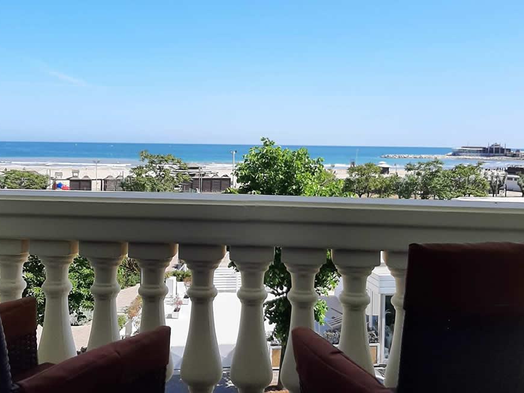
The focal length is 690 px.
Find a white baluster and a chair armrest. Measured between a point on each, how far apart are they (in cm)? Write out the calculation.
White baluster: at (397, 302), depth ≈ 220.6 cm
Chair armrest: at (20, 333), depth ≈ 216.1 cm
Difference across the image ≈ 119.1 cm
Depth difference = 220.6 - 216.1 = 4.5 cm
Straight-line distance = √(difference across the image² + depth difference²) = √(119.1² + 4.5²) = 119.2 cm
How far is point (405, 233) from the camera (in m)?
2.19
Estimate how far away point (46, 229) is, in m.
2.23
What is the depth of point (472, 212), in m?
2.18
